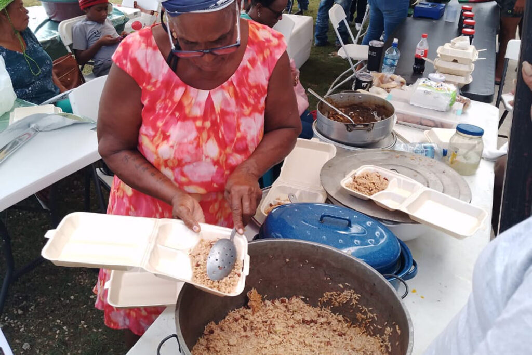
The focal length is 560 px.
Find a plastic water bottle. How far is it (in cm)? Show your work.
Pixel: (422, 149)
Edges: (395, 145), (446, 153)
Apparent size = sqrt((446 - 395)**2 + (153 - 145)**2) = 52 px
Actual size ~ 18.0 cm
Distance from the camera = focal length * actual size / apparent size = 560 * 18.0 / 52 = 193.8 cm
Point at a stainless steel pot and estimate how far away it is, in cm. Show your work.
Pixel: (351, 129)
Edges: (317, 118), (393, 123)
Apparent size = sqrt((393 - 317)**2 + (123 - 118)**2) = 76 px
Actual size ~ 25.8 cm
Distance from the camera = focal length * actual size / apparent size = 560 * 25.8 / 76 = 190.1 cm
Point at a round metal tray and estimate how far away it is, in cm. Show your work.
Pixel: (395, 163)
Edges: (320, 178), (466, 182)
Apparent size = sqrt((466 - 320)**2 + (182 - 178)**2) = 146 px
Actual size ~ 44.1 cm
Distance from the camera = focal length * actual size / apparent size = 560 * 44.1 / 146 = 169.2 cm
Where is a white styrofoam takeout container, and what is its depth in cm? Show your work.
Pixel: (136, 245)
Edges: (45, 236), (248, 257)
Apparent size = sqrt((248 - 45)**2 + (257 - 236)**2) = 204 px
Actual size ~ 45.8 cm
Distance from the camera = focal length * actual size / apparent size = 560 * 45.8 / 204 = 125.7 cm
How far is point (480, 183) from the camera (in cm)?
187.7
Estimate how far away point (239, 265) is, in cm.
126.9
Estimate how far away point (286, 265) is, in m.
1.360
